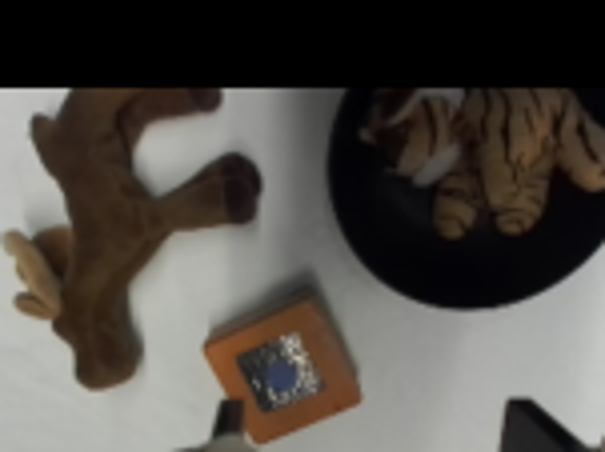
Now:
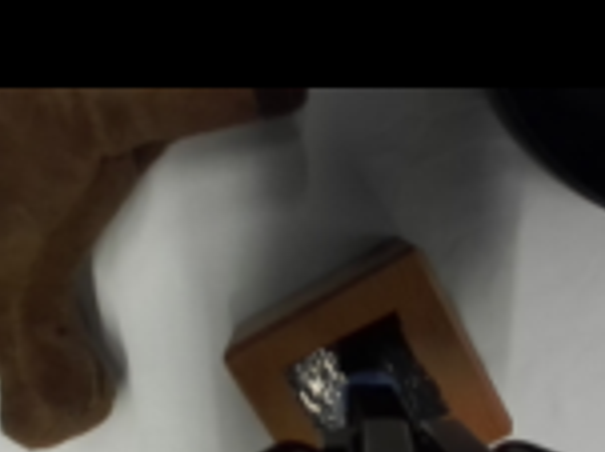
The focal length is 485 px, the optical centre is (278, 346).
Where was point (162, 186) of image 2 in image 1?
[174, 245]
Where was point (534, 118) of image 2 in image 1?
[380, 231]
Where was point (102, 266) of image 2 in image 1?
[135, 291]
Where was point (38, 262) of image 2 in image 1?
[105, 288]
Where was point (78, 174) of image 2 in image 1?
[132, 247]
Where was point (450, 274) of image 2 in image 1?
[338, 309]
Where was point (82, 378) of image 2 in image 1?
[121, 352]
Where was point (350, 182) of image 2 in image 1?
[283, 252]
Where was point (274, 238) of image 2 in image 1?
[237, 280]
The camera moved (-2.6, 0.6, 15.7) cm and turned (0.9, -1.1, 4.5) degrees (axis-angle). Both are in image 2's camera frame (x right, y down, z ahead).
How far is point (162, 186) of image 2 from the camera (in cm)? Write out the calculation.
Same point in image 1: (174, 245)
Lens distortion: small
Without the rotation = (174, 245) rotated by (-0.9, 1.1, -4.5) degrees = (177, 261)
Parallax in y = 261 − 186 = 75 px
Pixels from centre = 261 − 346 = -85 px
Depth = (focal length × move down − pixels from centre × move ahead) / parallax = (485 × 0.6 − (-85) × 15.7) / 75 = (291 − (-1334.5)) / 75 = 1625.5 / 75 = 21.7 cm
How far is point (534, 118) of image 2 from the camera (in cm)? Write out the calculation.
Same point in image 1: (380, 231)
Lens distortion: small
Without the rotation = (380, 231) rotated by (-0.9, 1.1, -4.5) degrees = (380, 231)
Parallax in x = 380 − 534 = -154 px
Pixels from centre = 380 − 278 = 102 px
Depth = (focal length × move right − pixels from centre × move ahead) / parallax = (485 × (-2.6) − 102 × 15.7) / (-154) = (-1261 − 1601.4) / (-154) = -2862.4 / (-154) = 18.6 cm
